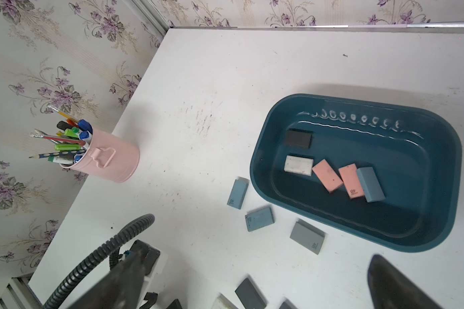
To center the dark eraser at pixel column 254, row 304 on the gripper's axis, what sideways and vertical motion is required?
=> right by 0.3 cm, down by 25.3 cm
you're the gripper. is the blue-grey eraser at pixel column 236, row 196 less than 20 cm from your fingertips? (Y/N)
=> N
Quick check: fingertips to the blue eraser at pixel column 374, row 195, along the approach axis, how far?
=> 18.2 cm
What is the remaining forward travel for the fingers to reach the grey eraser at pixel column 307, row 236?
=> 17.4 cm
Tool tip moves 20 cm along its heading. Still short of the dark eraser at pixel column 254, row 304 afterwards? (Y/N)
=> N
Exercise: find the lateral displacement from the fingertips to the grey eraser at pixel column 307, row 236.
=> right by 8.1 cm
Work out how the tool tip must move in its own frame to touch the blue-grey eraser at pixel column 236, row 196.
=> left by 2.7 cm, down by 17.1 cm, forward by 24.7 cm
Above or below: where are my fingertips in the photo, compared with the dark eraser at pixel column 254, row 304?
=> above
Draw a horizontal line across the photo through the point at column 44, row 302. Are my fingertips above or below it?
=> above
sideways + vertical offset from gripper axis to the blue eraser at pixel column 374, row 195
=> right by 16.7 cm, down by 11.3 cm
